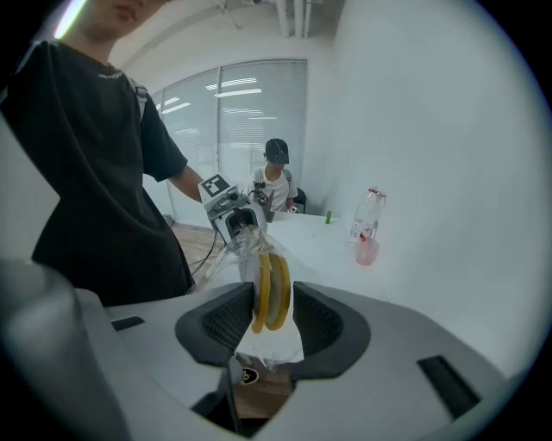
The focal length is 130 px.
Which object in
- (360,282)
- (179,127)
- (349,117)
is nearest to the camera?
(360,282)

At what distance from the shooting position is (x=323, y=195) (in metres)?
1.271

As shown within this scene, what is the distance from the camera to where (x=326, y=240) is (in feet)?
2.038

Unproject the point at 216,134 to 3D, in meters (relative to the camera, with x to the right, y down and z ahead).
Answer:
(-0.766, -1.129, 1.475)

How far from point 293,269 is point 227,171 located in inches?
65.17

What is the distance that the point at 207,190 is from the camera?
267 mm

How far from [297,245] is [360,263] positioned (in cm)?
28.8

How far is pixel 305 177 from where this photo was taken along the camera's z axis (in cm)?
147.0

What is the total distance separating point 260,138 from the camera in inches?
56.14

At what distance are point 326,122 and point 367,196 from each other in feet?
3.674

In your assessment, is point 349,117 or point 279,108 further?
point 279,108

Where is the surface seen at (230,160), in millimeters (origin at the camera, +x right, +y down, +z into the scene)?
(-575, -788, 1615)

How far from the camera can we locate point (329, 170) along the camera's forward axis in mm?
1089

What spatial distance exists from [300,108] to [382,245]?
1546mm

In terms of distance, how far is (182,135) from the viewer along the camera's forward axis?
154.1 cm

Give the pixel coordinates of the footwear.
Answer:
(270, 289)

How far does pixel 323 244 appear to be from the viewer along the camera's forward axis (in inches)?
23.51

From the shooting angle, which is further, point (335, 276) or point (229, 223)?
point (335, 276)
